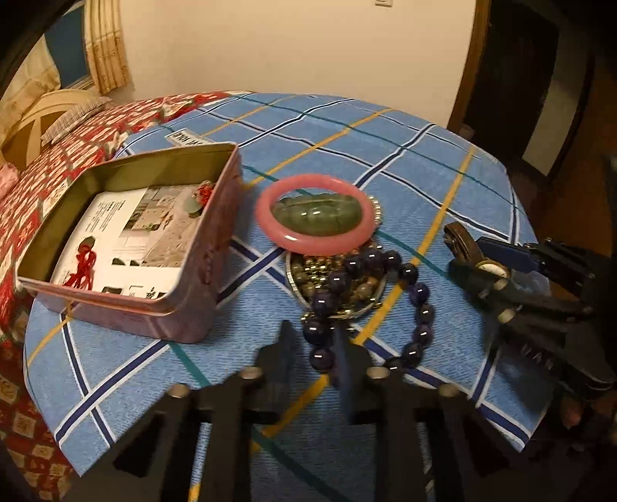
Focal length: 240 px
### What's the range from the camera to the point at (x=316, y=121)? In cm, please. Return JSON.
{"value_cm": 29.3}

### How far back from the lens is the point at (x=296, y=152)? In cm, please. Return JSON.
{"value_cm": 24.2}

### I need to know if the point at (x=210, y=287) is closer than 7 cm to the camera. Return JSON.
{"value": false}

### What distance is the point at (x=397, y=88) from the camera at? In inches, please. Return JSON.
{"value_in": 35.4}

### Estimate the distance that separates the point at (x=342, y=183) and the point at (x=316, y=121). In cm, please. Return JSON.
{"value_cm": 19.0}

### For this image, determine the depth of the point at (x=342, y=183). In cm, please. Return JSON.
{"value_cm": 17.0}

